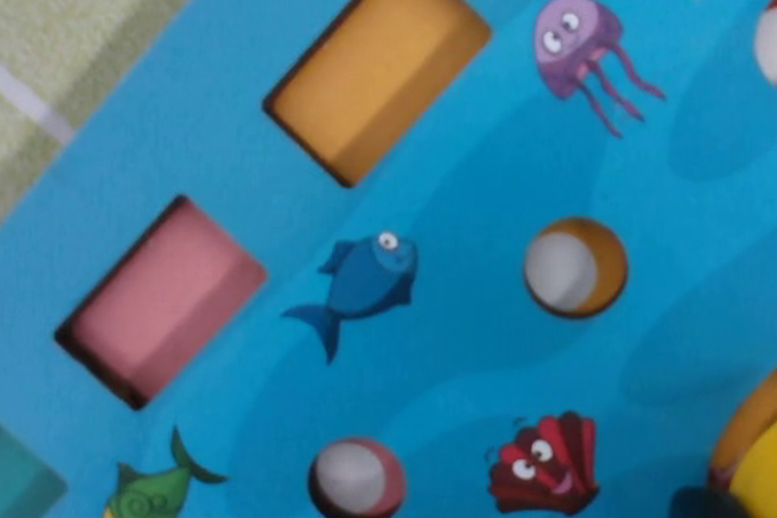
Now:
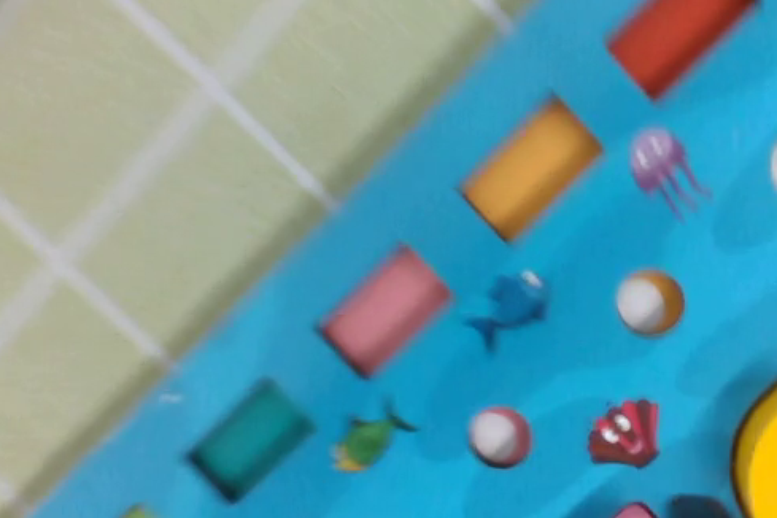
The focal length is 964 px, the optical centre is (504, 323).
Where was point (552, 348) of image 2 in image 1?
[429, 346]
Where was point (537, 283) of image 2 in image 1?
[400, 248]
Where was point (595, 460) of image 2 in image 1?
[502, 506]
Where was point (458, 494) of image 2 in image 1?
out of view
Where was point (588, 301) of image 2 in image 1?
[481, 270]
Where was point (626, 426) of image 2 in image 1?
[547, 454]
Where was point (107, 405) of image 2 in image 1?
out of view
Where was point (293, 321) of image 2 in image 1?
[14, 325]
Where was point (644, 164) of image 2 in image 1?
[555, 52]
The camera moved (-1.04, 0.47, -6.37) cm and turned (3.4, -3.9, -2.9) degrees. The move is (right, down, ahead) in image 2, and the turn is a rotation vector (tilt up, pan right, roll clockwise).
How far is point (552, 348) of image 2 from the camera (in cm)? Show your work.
In image 1: (429, 346)
Lens distortion: small
Without the rotation = (429, 346) rotated by (-3.4, 3.9, 2.9) degrees = (492, 401)
Disparity in x = 492 - 552 = -60 px
Pixels from centre = 492 - 504 = -12 px
Depth = (focal length × move right - pixels from centre × move ahead) / disparity = (964 × (-1.04) - (-12) × (-6.37)) / (-60) = (-1002.56 - 76.44) / (-60) = -1079 / (-60) = 18.0 cm
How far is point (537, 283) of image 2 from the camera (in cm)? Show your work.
In image 1: (400, 248)
Lens distortion: small
Without the rotation = (400, 248) rotated by (-3.4, 3.9, 2.9) degrees = (469, 302)
Disparity in x = 469 - 537 = -68 px
Pixels from centre = 469 - 504 = -35 px
Depth = (focal length × move right - pixels from centre × move ahead) / disparity = (964 × (-1.04) - (-35) × (-6.37)) / (-68) = (-1002.56 - 222.95) / (-68) = -1225.51 / (-68) = 18.0 cm
